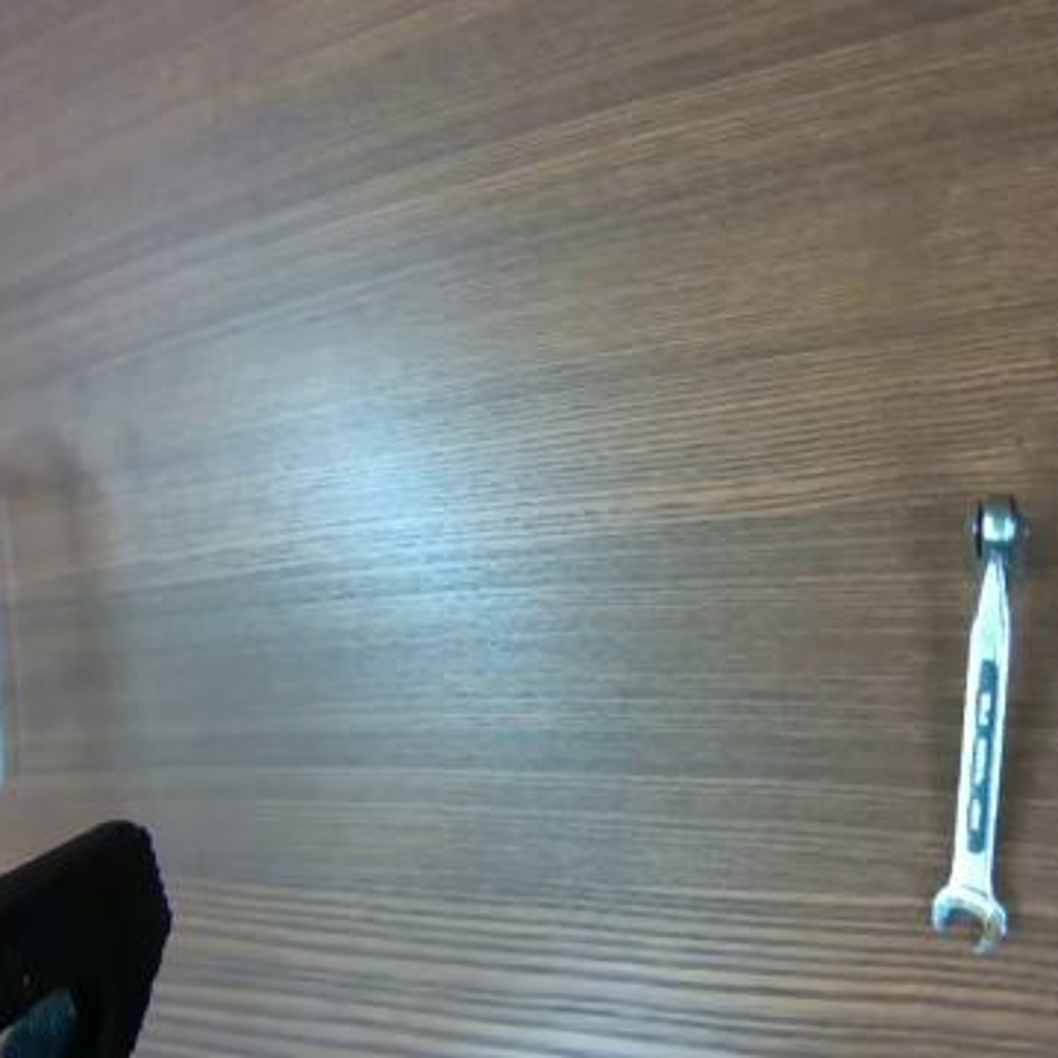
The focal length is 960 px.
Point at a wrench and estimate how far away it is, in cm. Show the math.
Location: (980, 724)
Edge pixels: (969, 917), (985, 500)
Size in pixels = sqrt((985 - 969)^2 + (917 - 500)^2) = 417 px
Physical size ≈ 12.0 cm
Distance from the camera = focal length * physical size / size in pixels = 960 * 12.0 / 417 = 27.6 cm
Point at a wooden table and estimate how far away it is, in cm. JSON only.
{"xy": [515, 351], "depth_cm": 35.2}
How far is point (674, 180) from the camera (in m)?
0.334
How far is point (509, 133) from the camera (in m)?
0.362
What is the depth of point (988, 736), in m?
0.263
